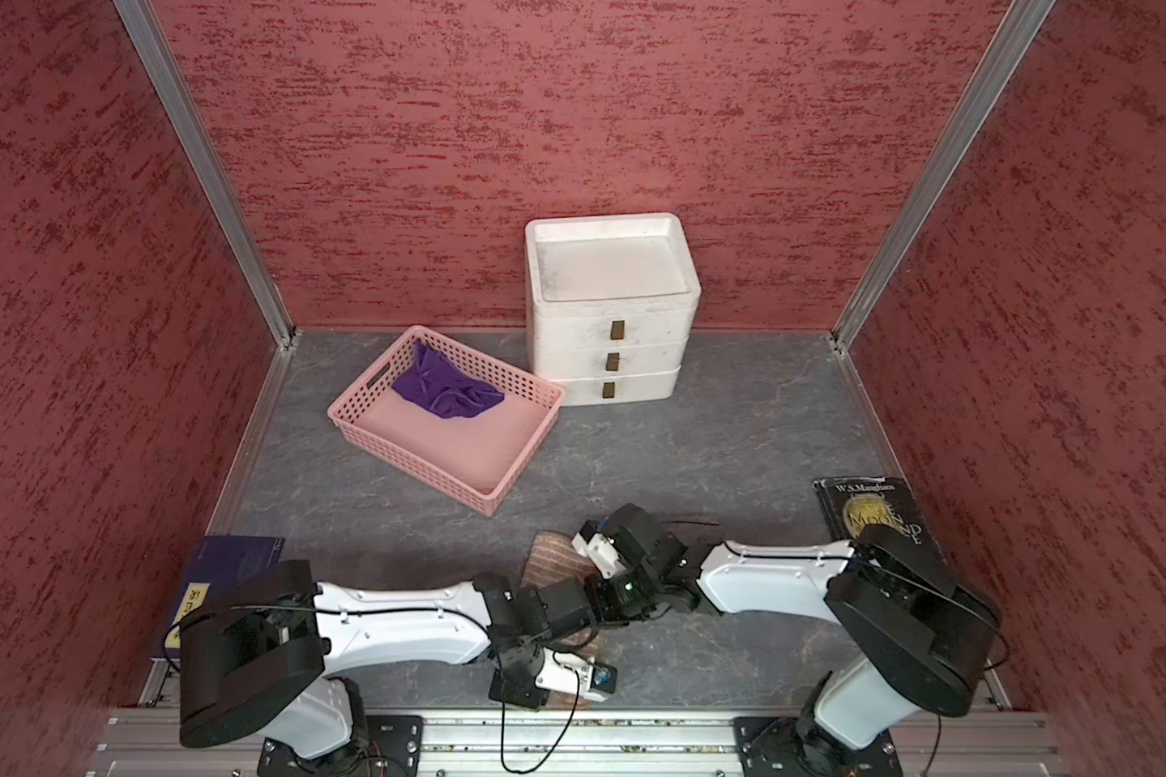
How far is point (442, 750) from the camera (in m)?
0.77
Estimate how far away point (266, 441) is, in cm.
106.9
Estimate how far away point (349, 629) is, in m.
0.47
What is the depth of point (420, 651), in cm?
52.5
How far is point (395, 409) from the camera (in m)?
1.10
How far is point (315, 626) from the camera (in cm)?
45.2
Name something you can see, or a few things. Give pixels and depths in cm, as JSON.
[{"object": "purple dishcloth", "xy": [435, 384], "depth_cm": 110.0}, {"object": "white three-drawer organizer", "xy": [608, 336], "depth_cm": 97.7}, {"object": "dark blue book", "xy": [249, 559], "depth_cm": 91.0}, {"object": "pink plastic basket", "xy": [477, 459], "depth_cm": 103.9}]
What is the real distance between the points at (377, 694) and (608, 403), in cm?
60.4
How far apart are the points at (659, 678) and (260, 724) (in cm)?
54.4
